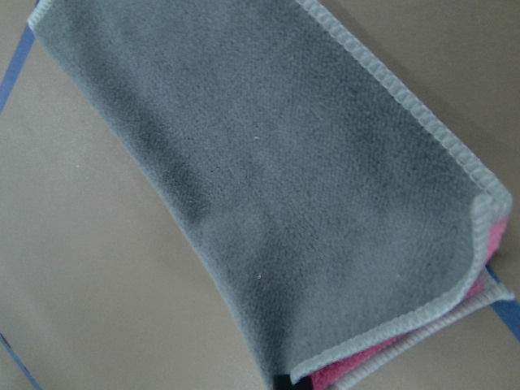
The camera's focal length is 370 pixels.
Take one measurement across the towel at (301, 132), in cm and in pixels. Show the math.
True span ≈ 13.2 cm
Edges: (174, 217), (392, 73)
Span in pixels = √((392 - 174)² + (217 - 73)²) = 261 px
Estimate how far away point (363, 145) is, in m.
0.159
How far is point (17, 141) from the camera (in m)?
0.272
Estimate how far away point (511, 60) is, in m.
0.135
